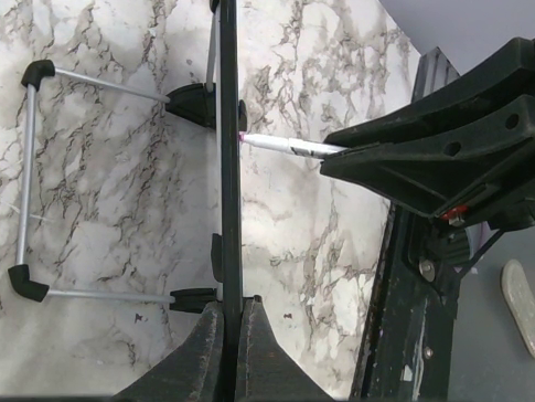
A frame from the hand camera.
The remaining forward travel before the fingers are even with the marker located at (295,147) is 0.16 m.
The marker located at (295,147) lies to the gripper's right.
